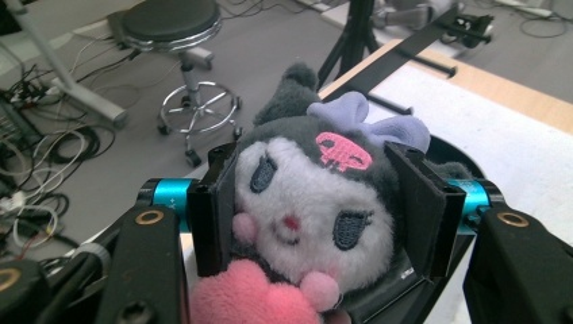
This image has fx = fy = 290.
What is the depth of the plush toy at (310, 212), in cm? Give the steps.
Real size: about 5.5 cm
Edges: (235, 189), (402, 241)
Size in pixels = sqrt((402 - 235)^2 + (241 - 189)^2) = 175 px
Distance = focal length * real size / size in pixels = 290 * 5.5 / 175 = 9.1 cm
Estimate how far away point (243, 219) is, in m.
0.09
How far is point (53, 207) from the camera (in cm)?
105.7
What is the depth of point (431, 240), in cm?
7.9
